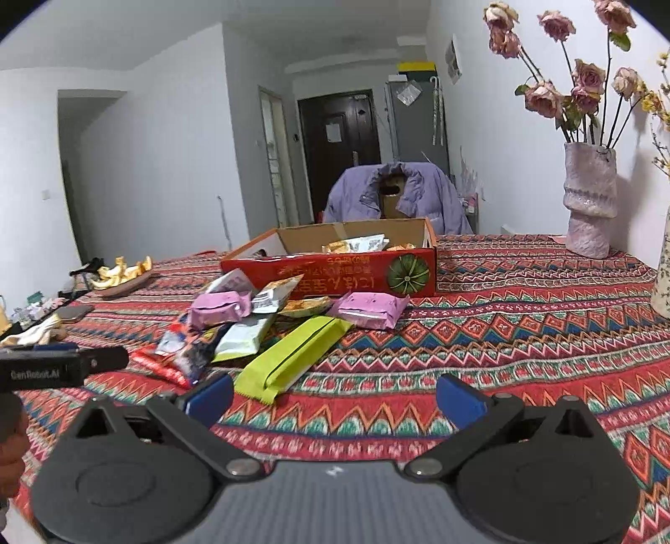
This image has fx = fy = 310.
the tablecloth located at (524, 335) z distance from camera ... 29.8 cm.
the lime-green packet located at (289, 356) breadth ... 4.2 cm.
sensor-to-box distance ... 43.2 cm.
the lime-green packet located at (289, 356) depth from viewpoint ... 29.4 cm.
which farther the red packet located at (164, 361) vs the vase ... The vase.
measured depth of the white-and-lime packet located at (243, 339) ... 33.6 cm.
